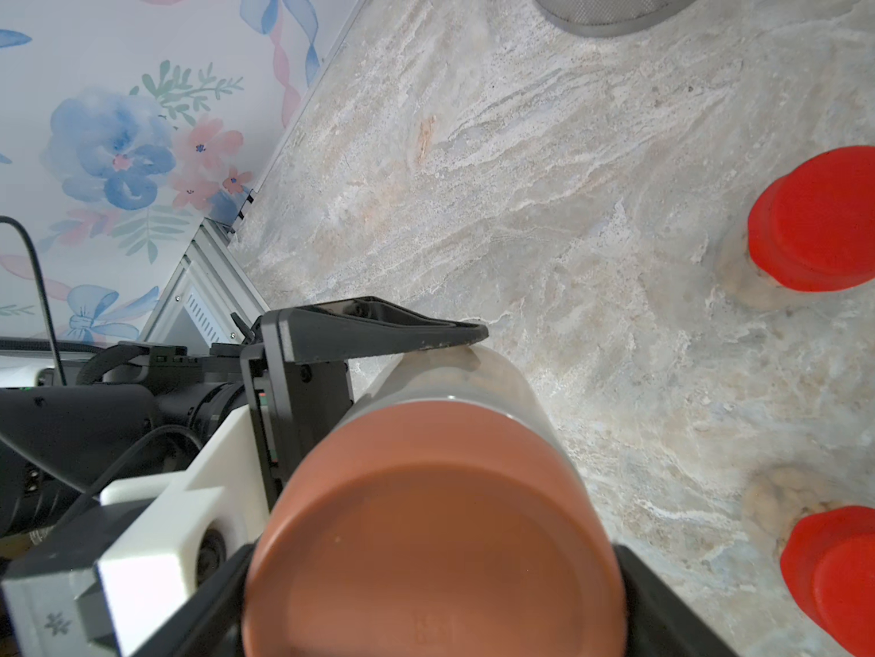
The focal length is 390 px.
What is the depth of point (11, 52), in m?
0.388
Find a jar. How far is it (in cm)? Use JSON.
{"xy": [838, 219], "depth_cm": 20.9}
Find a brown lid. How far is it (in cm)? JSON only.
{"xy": [436, 568], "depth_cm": 7.4}
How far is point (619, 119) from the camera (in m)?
0.376
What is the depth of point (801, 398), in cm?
31.0
